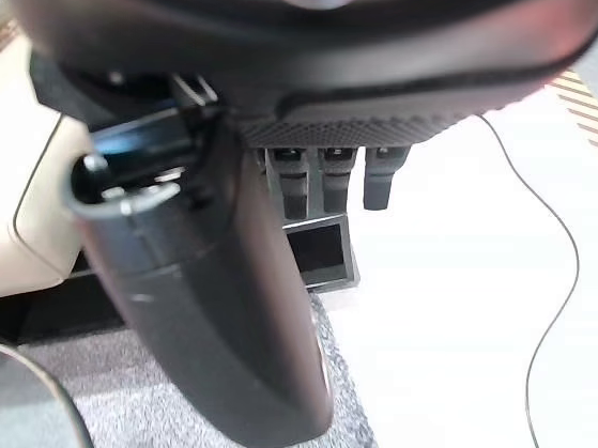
- the spot at (198, 360) depth: 2.7 inches
- farther-by the spot at (365, 292) vs the spot at (274, 276): 20.8 inches
- the spot at (303, 215) or the spot at (461, 77) in front: the spot at (461, 77)
- farther one between the spot at (502, 234) and the spot at (299, 287): the spot at (502, 234)
